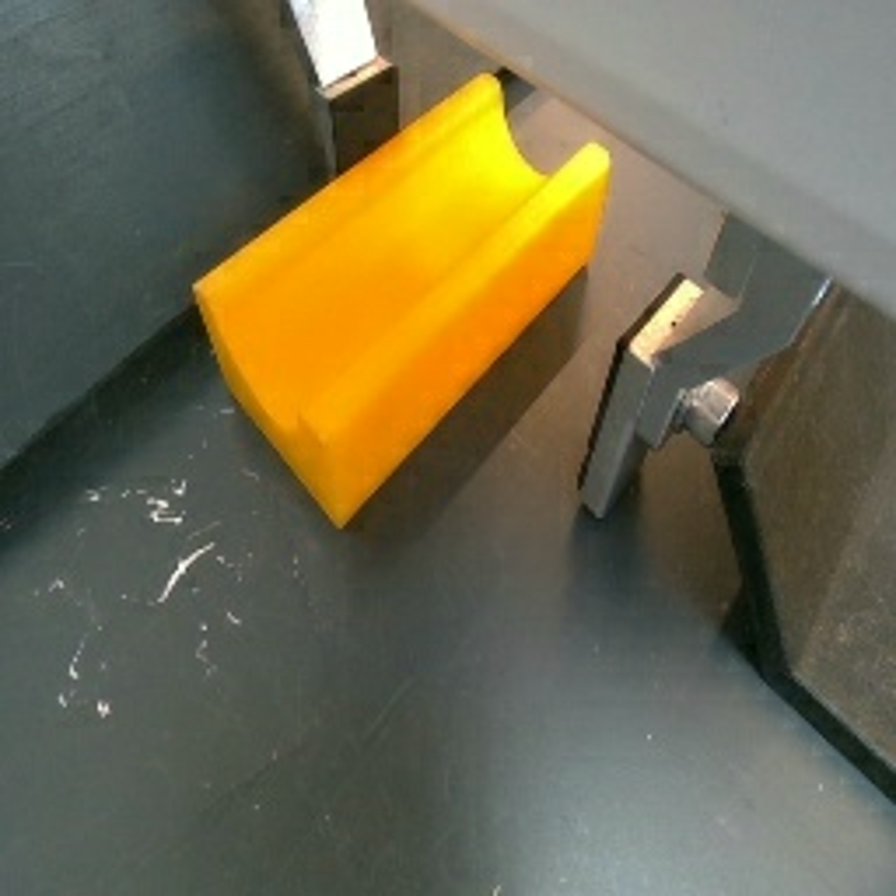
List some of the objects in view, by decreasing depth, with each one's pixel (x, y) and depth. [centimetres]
yellow plastic block: [348, 330], 13.0 cm
dark wooden block: [806, 467], 10.7 cm

